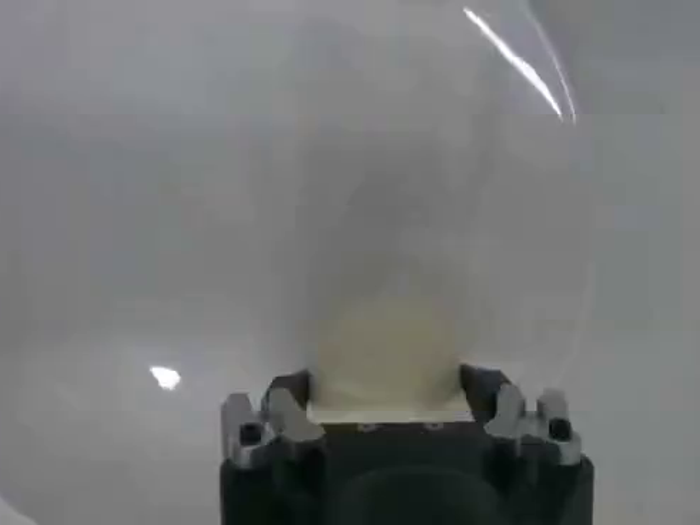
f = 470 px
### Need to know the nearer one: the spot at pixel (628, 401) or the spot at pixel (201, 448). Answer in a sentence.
Comparing the spot at pixel (628, 401) and the spot at pixel (201, 448), the smaller distance from the camera belongs to the spot at pixel (201, 448).

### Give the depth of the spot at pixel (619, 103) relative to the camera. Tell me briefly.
The depth of the spot at pixel (619, 103) is 263 mm.

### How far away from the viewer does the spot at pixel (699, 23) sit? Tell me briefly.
The depth of the spot at pixel (699, 23) is 275 mm.

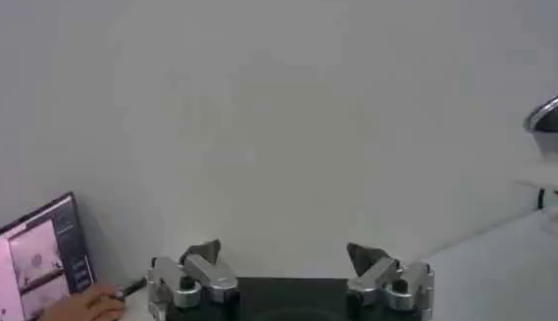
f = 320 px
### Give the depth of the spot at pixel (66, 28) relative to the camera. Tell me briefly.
The depth of the spot at pixel (66, 28) is 623 mm.

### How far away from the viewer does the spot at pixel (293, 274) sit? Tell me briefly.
The depth of the spot at pixel (293, 274) is 678 mm.

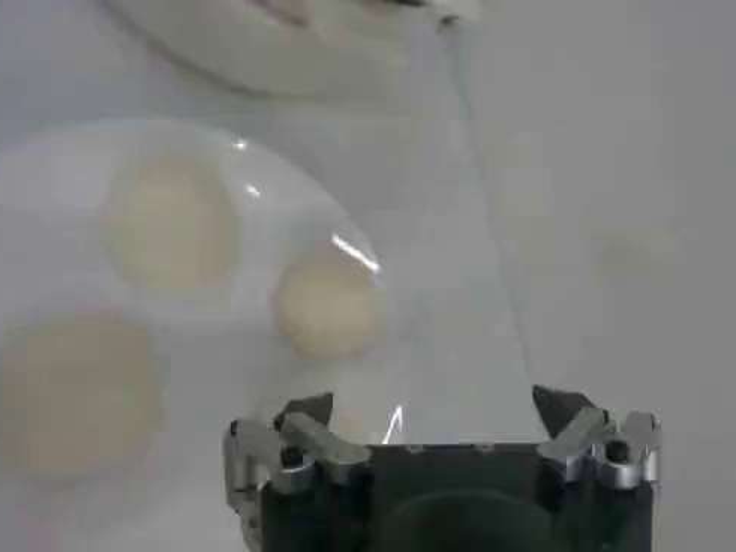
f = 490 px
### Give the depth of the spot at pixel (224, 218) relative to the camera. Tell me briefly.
The depth of the spot at pixel (224, 218) is 355 mm.

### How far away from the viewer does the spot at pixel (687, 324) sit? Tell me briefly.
The depth of the spot at pixel (687, 324) is 437 mm.

